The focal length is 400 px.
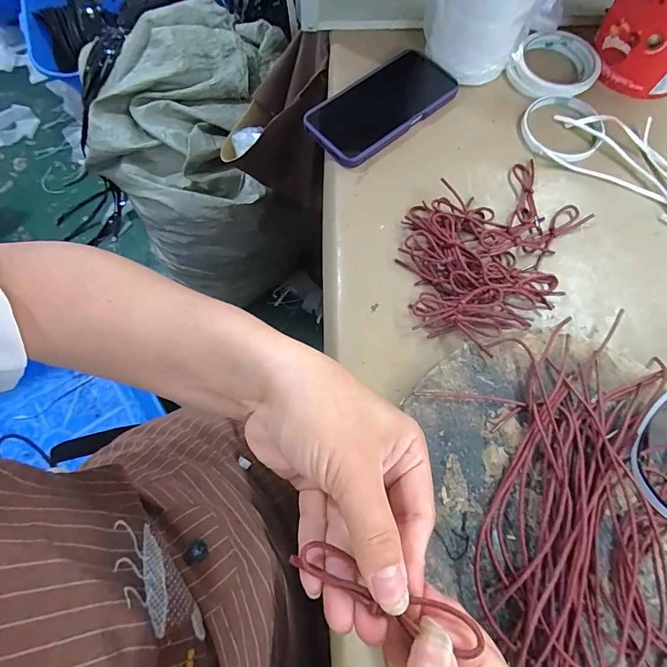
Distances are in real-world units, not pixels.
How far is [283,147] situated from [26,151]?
97.3 centimetres

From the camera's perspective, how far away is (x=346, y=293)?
0.37m

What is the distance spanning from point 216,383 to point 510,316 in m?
0.26

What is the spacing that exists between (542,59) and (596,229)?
0.724ft

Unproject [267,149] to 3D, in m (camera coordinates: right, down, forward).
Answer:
(-0.099, -0.277, 0.609)

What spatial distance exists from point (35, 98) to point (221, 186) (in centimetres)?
90.9

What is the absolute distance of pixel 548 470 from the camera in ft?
0.98

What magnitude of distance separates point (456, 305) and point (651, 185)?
247 mm

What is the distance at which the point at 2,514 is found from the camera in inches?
7.81

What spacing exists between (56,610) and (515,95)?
1.818 feet

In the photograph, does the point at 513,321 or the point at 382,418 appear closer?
the point at 382,418

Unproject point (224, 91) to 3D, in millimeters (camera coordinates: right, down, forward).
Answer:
(-201, -444, 743)

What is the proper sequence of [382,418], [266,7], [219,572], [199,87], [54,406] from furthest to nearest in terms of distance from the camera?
[266,7]
[54,406]
[199,87]
[219,572]
[382,418]

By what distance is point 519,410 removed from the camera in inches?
12.39

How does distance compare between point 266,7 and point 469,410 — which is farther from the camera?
point 266,7

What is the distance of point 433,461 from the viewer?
0.30 metres

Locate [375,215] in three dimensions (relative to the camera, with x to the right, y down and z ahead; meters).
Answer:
(0.040, -0.113, 0.387)

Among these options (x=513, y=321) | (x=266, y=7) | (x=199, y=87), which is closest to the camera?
(x=513, y=321)

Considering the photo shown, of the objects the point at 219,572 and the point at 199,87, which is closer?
the point at 219,572

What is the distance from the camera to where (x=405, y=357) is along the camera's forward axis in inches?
13.74

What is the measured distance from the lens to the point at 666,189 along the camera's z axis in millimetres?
391

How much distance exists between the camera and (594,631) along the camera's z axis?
26.1cm

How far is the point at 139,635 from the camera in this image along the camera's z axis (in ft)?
0.73
